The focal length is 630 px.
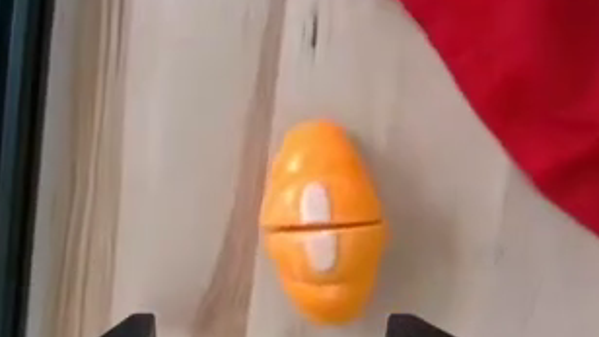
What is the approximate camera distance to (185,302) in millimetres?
249

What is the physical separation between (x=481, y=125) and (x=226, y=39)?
0.10 meters

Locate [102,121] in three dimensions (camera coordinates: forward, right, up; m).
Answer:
(0.255, -0.082, 0.019)

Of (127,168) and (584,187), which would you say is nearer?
(584,187)

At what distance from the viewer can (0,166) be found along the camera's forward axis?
244mm

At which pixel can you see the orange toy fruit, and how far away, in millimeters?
(319,246), 210 millimeters

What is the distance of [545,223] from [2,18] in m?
0.22

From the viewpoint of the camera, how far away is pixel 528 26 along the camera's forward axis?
8.91 inches

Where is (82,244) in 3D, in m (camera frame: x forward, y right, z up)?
(0.254, -0.091, -0.031)

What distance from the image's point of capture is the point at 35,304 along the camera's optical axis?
25.5 cm

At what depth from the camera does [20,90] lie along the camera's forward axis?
9.58 inches

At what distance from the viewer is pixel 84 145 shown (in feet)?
0.84

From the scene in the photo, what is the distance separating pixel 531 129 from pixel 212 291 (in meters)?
0.13

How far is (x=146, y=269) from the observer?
25.1 centimetres

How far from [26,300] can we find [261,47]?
0.14 metres

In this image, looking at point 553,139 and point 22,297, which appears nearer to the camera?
point 553,139

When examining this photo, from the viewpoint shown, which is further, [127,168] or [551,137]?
[127,168]

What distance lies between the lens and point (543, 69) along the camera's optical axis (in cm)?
22.8
